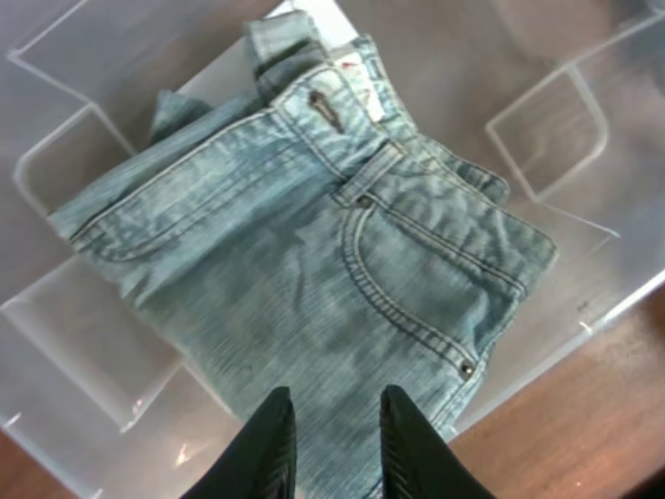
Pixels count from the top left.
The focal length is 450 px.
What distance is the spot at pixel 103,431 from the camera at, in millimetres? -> 347 millimetres
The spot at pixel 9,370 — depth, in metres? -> 0.33 metres
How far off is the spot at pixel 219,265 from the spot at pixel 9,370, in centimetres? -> 20 centimetres
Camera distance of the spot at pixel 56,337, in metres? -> 0.33 metres
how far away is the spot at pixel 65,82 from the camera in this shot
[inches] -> 12 inches
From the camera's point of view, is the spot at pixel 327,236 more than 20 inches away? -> no
